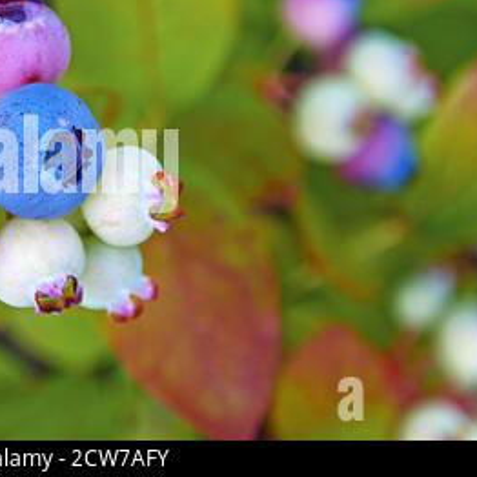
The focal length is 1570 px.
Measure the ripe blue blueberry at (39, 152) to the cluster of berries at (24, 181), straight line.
About 0.3 cm.
